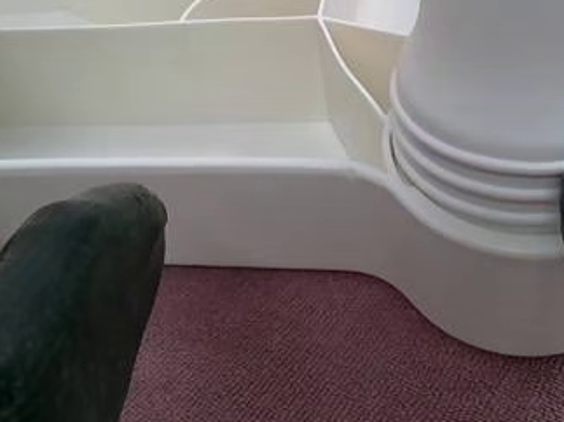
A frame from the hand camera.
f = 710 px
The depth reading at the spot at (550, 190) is 0.099 metres.
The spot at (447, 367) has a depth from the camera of 0.129 metres.
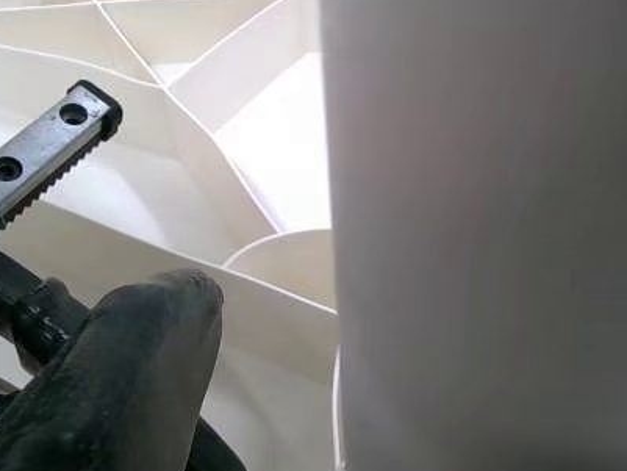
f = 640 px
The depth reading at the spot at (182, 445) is 0.081 metres.
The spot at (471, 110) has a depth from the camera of 0.057 metres.
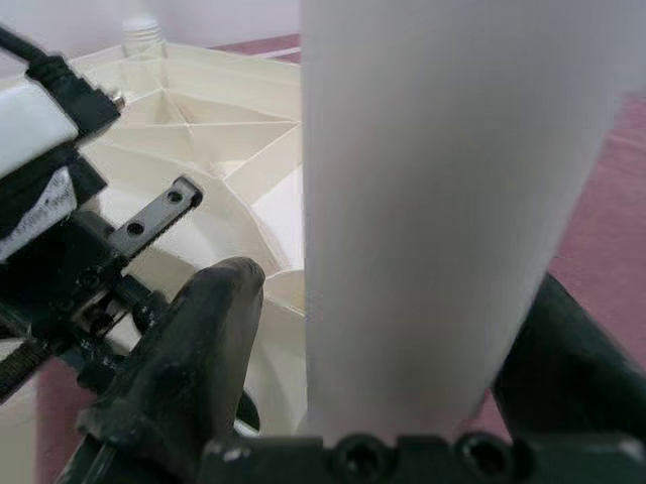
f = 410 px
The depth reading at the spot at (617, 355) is 0.061 metres.
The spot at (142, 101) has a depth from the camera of 0.353 metres.
